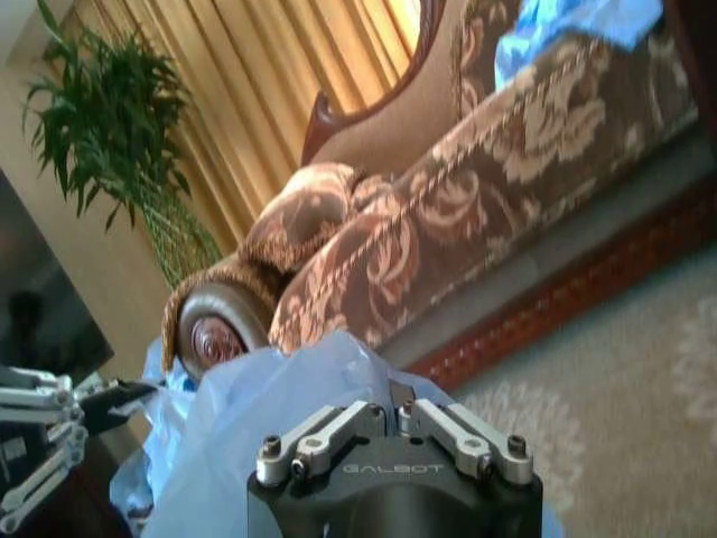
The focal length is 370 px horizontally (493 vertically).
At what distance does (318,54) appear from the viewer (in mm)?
2260

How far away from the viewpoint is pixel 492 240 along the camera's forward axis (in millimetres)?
728

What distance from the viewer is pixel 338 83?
7.616ft

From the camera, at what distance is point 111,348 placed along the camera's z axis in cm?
212.8

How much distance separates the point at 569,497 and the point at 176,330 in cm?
99.2

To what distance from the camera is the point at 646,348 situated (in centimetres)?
70.2

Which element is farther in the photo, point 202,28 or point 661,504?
point 202,28

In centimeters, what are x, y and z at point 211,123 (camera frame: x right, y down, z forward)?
(-104.4, -78.8, 250.5)

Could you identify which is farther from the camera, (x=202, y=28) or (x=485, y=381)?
(x=202, y=28)

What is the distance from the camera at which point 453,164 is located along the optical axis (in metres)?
0.747

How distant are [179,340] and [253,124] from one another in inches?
67.00

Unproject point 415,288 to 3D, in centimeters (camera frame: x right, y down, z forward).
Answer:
(11.4, 2.0, 79.4)

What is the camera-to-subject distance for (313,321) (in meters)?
0.881

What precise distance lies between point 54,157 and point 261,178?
1113 mm

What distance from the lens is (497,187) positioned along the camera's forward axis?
714 mm

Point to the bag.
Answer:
[258, 432]

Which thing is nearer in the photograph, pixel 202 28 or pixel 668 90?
pixel 668 90

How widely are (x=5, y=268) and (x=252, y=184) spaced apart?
133.8 centimetres
